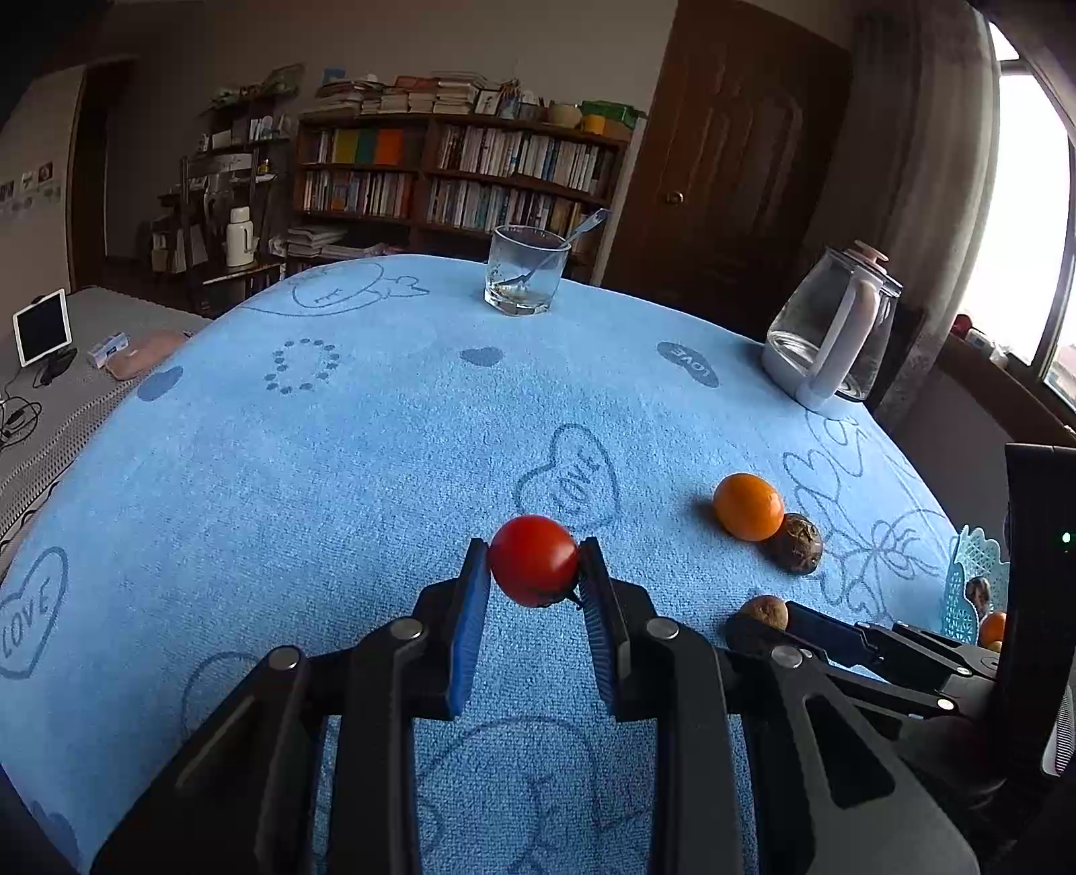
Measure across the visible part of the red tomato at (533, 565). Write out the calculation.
Actual size ~ 2.6 cm
Opposite edges: (533, 515), (533, 606)
Size in pixels = 606 - 515 = 91 px
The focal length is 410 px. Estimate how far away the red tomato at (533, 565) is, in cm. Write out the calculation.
Depth = focal length * actual size / size in pixels = 410 * 2.6 / 91 = 11.7 cm
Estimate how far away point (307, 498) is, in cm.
16.7
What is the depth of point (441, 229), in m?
1.593
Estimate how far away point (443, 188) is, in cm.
152.2
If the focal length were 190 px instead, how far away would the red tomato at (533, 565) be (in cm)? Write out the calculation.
Depth = focal length * actual size / size in pixels = 190 * 2.6 / 91 = 5.4 cm
